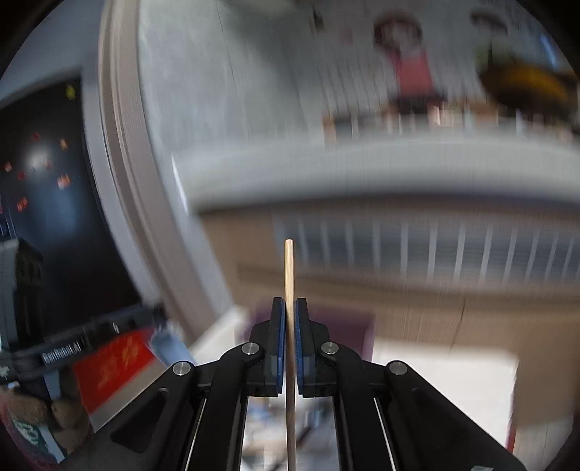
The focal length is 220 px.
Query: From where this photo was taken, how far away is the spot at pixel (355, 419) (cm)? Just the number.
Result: 4.4
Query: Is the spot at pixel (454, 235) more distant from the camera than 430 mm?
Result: nope
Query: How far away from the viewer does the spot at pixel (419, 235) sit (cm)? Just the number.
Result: 23.5
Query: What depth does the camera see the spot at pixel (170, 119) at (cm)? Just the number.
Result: 36.7
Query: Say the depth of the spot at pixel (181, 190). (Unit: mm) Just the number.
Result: 413
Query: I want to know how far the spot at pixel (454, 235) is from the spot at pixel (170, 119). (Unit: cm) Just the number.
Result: 53.4
